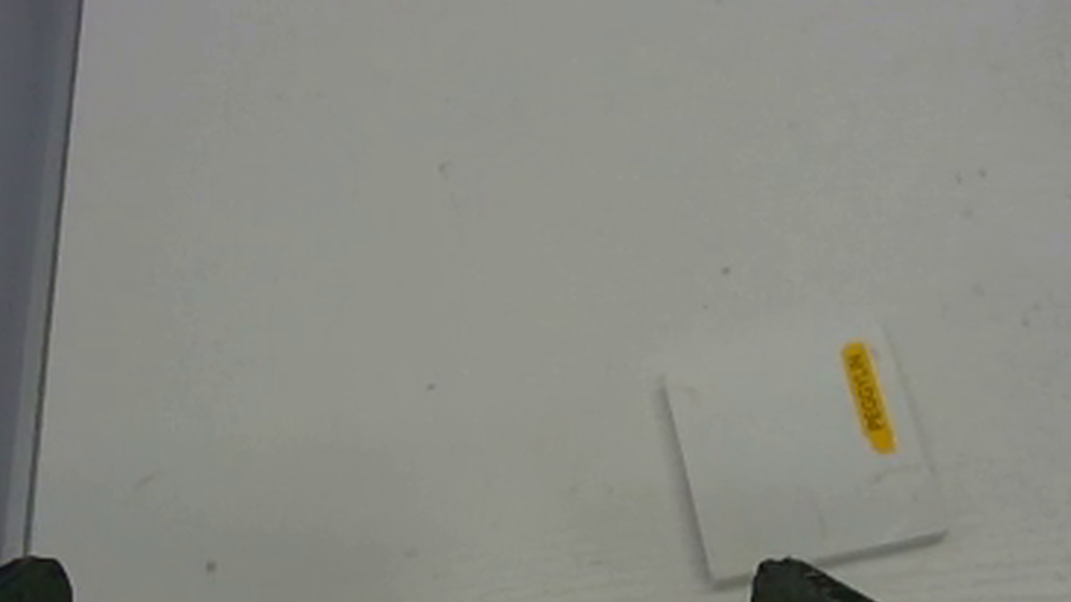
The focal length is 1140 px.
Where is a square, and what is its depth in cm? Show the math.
Pixel: (804, 443)
Edges: (681, 472), (916, 417)
Span in the image = √((916 − 681)² + (472 − 417)²) = 241 px
Physical span ≈ 7.6 cm
Distance = focal length × physical span / span in the image = 1140 × 7.6 / 241 = 36.0 cm
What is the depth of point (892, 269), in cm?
38.9
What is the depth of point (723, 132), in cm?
42.2
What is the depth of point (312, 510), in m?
0.42
